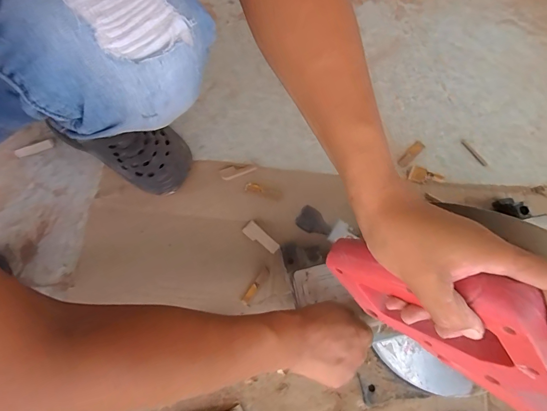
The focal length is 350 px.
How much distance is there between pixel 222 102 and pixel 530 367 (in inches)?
24.35

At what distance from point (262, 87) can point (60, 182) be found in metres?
0.423

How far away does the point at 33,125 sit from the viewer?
2.144 feet

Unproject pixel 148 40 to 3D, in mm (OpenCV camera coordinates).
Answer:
(-87, -115, 240)

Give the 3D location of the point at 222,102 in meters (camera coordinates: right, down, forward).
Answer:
(-0.102, -0.206, 0.692)

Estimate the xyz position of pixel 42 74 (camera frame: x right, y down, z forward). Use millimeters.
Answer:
(-162, -91, 242)

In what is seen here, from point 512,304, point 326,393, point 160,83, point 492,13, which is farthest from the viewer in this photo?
point 492,13

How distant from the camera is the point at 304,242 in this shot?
0.600m

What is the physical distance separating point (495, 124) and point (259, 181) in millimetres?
512

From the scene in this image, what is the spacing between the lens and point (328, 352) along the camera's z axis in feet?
1.269

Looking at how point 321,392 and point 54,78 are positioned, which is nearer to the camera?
point 54,78

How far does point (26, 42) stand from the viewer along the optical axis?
23.5 centimetres

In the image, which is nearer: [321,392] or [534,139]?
[321,392]

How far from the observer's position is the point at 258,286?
59.0cm

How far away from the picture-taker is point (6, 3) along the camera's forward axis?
23.4 cm

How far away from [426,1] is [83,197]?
87.7 cm

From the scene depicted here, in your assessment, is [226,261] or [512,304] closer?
[512,304]

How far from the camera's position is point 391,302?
0.297 m

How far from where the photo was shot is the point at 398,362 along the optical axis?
49.6cm

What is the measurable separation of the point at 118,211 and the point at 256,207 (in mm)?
249

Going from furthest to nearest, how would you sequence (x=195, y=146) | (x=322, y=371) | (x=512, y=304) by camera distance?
(x=195, y=146), (x=322, y=371), (x=512, y=304)

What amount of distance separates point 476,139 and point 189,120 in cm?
57.6

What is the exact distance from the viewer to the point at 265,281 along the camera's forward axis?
592 millimetres
